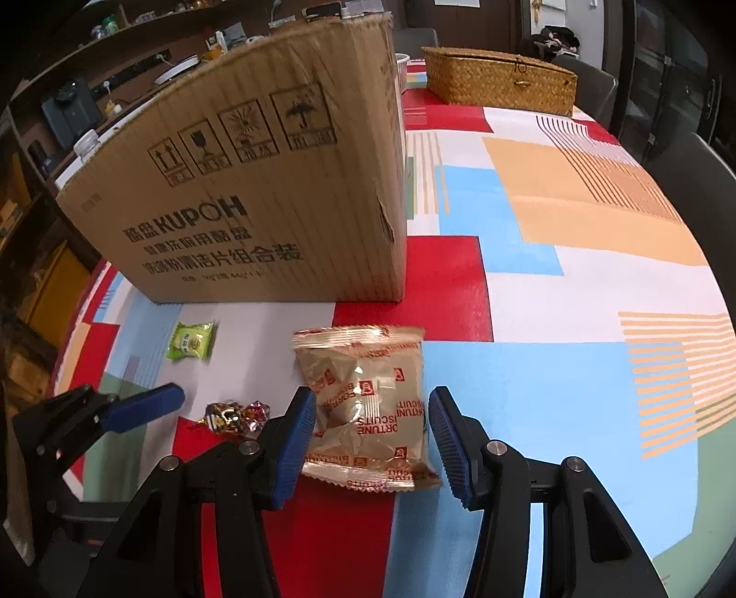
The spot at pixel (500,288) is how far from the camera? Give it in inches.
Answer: 6.6 in
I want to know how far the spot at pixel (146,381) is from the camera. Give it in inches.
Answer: 6.9 in
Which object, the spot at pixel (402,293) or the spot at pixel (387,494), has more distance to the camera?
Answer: the spot at pixel (402,293)
